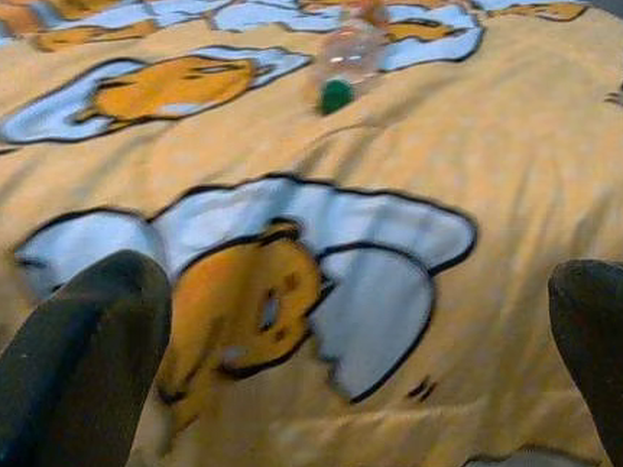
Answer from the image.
* **pixel column 380, row 383 camera distance (cm):** 40.6
* **viewer distance to the bottle at column 351, row 46 (cm):** 52.4
* **pixel column 302, row 260 camera distance (cm):** 38.5
* **pixel column 602, row 392 / the bottle at column 351, row 46 distance (cm):** 47.5
* **nearer the camera, pixel column 602, row 392 or pixel column 110, row 193:** pixel column 602, row 392
* **closer: pixel column 437, row 420 or pixel column 217, row 62:** pixel column 437, row 420
* **depth at pixel column 372, row 268 (cm):** 38.8
* **spatial distance pixel column 110, row 193 to pixel column 217, row 62 (cm):** 20.2
